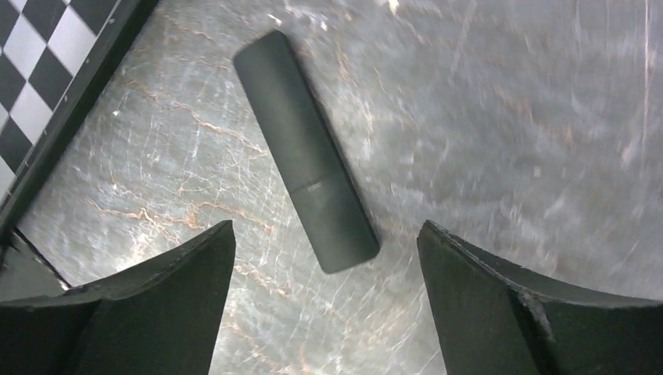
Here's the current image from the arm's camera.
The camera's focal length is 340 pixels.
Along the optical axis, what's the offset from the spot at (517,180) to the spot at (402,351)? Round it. 3 centimeters
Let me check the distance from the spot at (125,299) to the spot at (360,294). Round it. 16 centimeters
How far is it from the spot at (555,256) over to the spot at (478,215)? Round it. 4 centimeters
